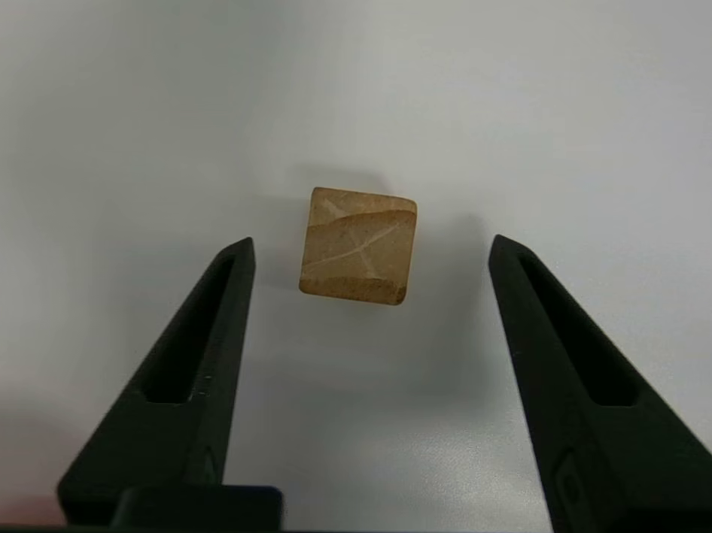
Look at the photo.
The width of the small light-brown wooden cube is 0.024 m.
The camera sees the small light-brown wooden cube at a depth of 0.111 m.
